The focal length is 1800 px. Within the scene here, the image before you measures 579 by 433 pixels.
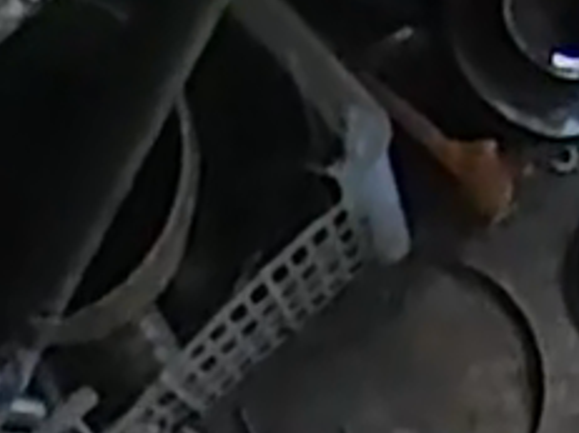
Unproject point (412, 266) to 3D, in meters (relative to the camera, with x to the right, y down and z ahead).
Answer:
(0.085, 0.035, 1.246)

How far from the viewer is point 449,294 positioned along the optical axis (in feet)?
4.057

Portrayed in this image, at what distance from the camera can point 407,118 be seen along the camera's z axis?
3.633ft

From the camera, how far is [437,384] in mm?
1229

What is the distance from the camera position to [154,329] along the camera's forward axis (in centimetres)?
114.7

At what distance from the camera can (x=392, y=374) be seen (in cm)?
123.5

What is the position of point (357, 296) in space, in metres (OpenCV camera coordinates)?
(0.047, 0.056, 1.246)

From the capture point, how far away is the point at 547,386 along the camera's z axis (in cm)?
121.4

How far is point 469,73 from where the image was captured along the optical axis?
1154 millimetres

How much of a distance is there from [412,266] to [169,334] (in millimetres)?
194

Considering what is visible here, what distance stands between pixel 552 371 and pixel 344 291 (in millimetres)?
154

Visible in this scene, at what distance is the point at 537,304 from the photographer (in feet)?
4.008

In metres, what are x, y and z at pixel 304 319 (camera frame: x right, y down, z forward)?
(0.010, 0.070, 1.223)

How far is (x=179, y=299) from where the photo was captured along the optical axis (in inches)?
45.38
